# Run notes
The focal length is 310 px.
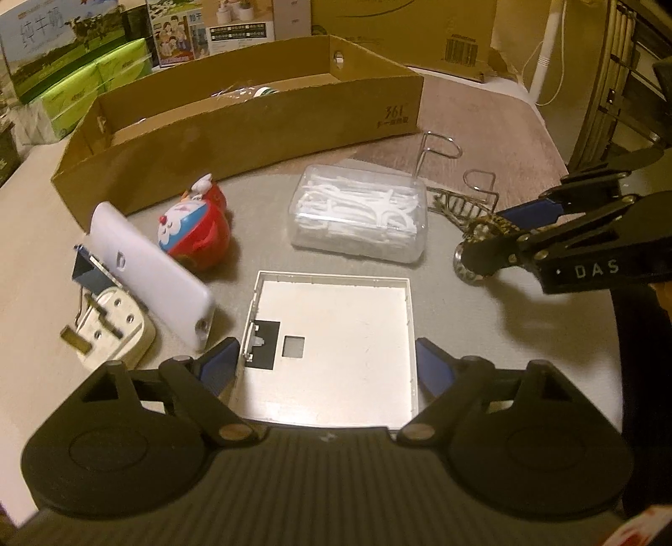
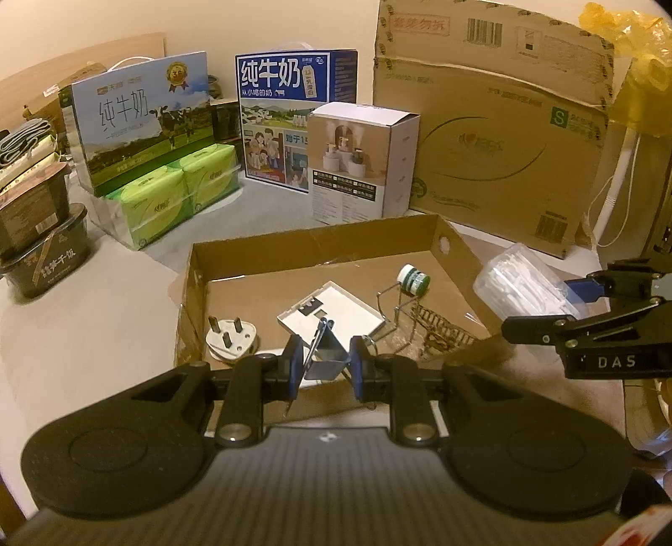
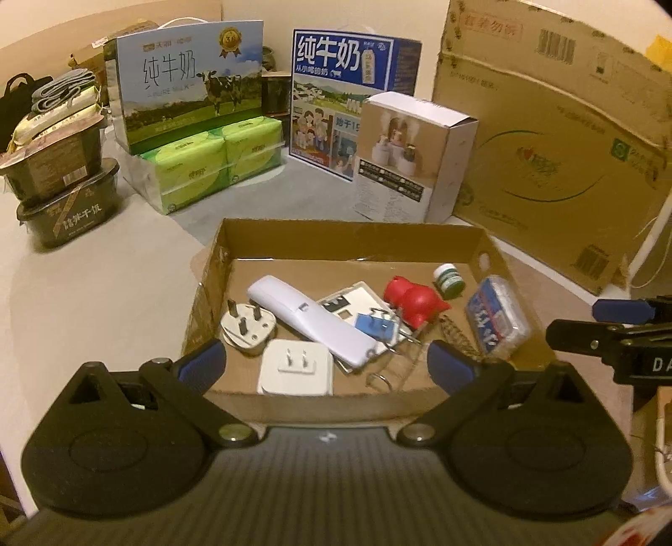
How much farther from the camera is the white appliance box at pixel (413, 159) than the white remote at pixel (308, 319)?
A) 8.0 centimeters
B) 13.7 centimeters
A
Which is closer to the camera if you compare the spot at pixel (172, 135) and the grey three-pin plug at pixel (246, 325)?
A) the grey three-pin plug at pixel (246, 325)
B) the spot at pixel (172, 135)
A
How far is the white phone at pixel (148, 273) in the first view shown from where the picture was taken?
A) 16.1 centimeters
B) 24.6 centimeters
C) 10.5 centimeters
A
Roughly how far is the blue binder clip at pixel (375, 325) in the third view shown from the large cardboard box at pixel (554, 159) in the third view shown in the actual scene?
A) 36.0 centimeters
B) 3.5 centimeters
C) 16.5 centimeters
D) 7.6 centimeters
A
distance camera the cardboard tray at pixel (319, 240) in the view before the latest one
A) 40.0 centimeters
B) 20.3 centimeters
A
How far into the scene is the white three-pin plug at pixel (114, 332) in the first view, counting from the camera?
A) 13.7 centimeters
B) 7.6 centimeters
A
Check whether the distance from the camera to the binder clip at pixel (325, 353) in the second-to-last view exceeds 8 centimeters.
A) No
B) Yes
B
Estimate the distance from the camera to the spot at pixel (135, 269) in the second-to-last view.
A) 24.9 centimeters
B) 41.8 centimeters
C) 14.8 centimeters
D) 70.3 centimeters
B
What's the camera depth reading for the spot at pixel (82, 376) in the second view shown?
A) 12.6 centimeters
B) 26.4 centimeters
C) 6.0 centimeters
B
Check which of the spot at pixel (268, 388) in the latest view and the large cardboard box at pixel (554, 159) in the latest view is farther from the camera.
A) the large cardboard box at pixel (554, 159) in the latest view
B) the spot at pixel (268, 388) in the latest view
A
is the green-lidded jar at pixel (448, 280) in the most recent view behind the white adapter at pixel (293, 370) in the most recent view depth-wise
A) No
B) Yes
B
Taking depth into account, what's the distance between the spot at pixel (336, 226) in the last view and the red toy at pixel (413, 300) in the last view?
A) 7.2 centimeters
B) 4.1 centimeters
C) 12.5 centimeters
C
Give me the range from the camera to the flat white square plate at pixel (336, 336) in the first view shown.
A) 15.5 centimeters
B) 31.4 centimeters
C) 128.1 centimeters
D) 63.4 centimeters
A
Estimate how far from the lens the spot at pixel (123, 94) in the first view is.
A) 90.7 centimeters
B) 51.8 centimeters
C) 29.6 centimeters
C
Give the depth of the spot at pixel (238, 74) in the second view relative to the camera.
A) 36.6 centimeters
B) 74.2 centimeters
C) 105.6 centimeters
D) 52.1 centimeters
D
